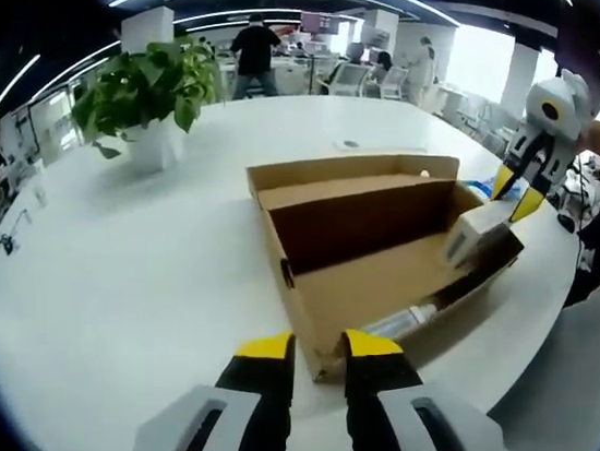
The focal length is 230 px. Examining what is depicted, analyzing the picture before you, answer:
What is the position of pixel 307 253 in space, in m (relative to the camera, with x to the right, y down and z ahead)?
(0.008, 0.034, 0.276)

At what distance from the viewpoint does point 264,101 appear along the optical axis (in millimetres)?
882

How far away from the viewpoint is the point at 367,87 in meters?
2.703

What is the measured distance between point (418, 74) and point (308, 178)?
3715 millimetres

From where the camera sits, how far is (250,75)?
2.267 metres

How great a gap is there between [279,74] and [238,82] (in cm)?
57.4

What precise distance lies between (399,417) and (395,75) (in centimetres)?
361.6

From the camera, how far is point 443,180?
28.3cm

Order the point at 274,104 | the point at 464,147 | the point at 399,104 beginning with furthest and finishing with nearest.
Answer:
the point at 399,104, the point at 274,104, the point at 464,147

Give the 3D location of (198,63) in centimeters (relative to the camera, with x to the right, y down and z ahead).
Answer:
(-24.2, -36.8, 39.4)

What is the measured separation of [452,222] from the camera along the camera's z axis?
0.315 metres

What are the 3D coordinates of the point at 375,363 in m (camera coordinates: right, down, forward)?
(0.029, 0.054, 0.076)

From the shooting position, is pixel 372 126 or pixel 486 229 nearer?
pixel 486 229

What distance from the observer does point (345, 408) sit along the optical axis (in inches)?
6.35

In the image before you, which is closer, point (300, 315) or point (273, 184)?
point (300, 315)

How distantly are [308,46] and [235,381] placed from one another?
3.660 meters

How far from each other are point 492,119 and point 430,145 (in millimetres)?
4233

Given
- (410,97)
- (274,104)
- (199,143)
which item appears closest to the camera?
(199,143)

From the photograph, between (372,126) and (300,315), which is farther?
(372,126)

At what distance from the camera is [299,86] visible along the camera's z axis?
8.862 ft

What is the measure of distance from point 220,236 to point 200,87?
350mm

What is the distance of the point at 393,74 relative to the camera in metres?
2.566

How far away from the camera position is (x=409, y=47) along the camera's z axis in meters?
3.755
